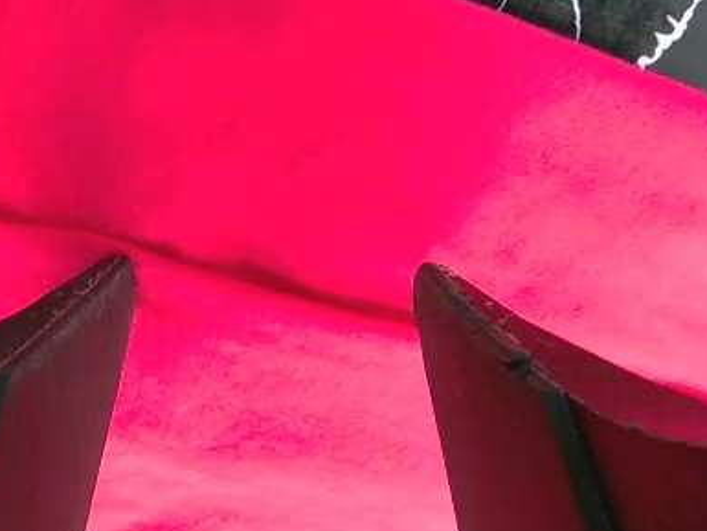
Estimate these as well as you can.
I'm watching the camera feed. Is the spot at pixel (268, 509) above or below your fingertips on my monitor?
Below.
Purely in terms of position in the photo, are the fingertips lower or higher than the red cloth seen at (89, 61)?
Lower.
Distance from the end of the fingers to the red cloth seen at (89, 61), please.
56 millimeters.
